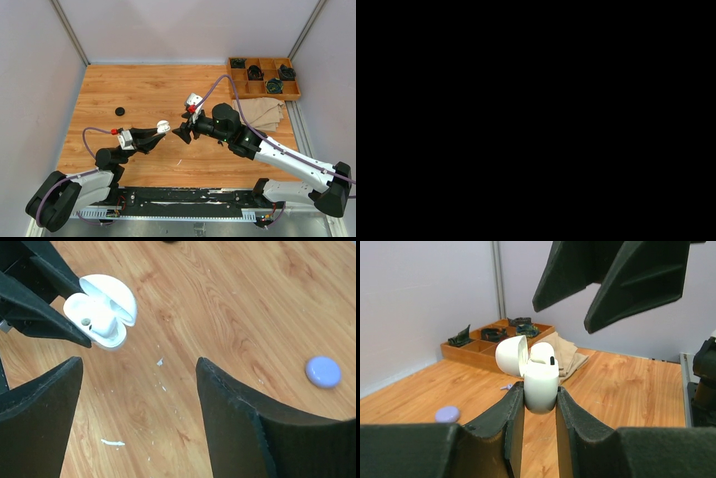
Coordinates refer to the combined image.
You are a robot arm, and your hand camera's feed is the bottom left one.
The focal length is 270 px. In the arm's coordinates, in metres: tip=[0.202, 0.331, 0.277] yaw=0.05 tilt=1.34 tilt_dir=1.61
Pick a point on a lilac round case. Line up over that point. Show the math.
Lilac round case: at (322, 372)
Where the gripper would land: (140, 427)
Error right in the image ≈ 0.277 m
Error up in the image ≈ 0.075 m
Image right, in the arm's axes = (cos(yaw), sin(yaw)) = (cos(0.05), sin(0.05)) = (0.999, 0.050)
Image up, in the arm's axes = (-sin(yaw), cos(yaw)) = (-0.050, 0.999)
Move = error right × image right + error up × image up = 0.277 × (0.999, 0.050) + 0.075 × (-0.050, 0.999) = (0.273, 0.089) m
New position = tip + move = (0.202, 0.331) + (0.273, 0.089) = (0.475, 0.420) m
Length of the move = √(0.273² + 0.089²) = 0.287 m
Lined up to begin with (within 0.02 m)? 0.287 ≥ 0.02, so no
